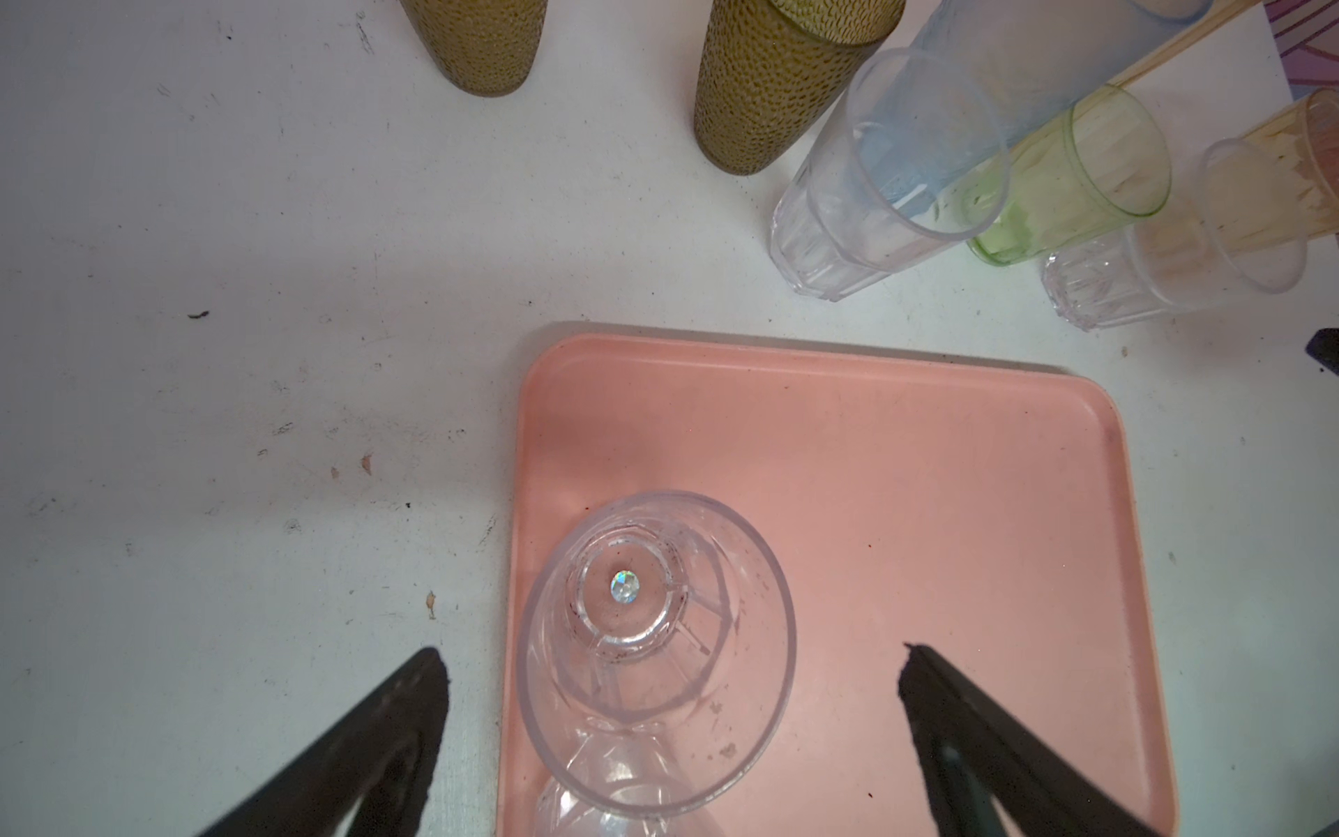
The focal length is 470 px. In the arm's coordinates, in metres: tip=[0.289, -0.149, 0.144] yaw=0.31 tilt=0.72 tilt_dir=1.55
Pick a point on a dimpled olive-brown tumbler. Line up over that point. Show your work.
Dimpled olive-brown tumbler: pixel (783, 54)
Spot straight below the gripper: (594, 589)
Gap right in the picture: about 0.061 m
Gap up in the picture: about 0.202 m
Picture right, in the arm's axes = (cos(yaw), sin(yaw)) = (cos(0.31), sin(0.31)) = (0.952, 0.305)
Picture up, in the arm's axes = (-sin(yaw), cos(yaw)) = (-0.305, 0.952)
Move = gap right * picture right + gap up * picture up = 0.061 * (0.952, 0.305) + 0.202 * (-0.305, 0.952) = (-0.004, 0.211) m
Target = tip + move = (0.289, -0.149) + (-0.004, 0.211) = (0.285, 0.062) m
Length of the move = sqrt((-0.004)^2 + 0.211^2) = 0.211 m
Lined up before the move (within 0.02 m)? 0.211 >= 0.02, so no
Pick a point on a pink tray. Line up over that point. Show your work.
Pink tray: pixel (932, 486)
Spot straight below the gripper: (594, 589)
Gap right in the picture: about 0.196 m
Gap up in the picture: about 0.044 m
Picture right, in the arm's axes = (cos(yaw), sin(yaw)) = (cos(0.31), sin(0.31)) = (0.952, 0.305)
Picture up, in the arm's axes = (-sin(yaw), cos(yaw)) = (-0.305, 0.952)
Move = gap right * picture right + gap up * picture up = 0.196 * (0.952, 0.305) + 0.044 * (-0.305, 0.952) = (0.173, 0.102) m
Target = tip + move = (0.289, -0.149) + (0.173, 0.102) = (0.462, -0.047) m
Length of the move = sqrt(0.173^2 + 0.102^2) = 0.201 m
Lined up before the move (within 0.02 m)? 0.201 >= 0.02, so no
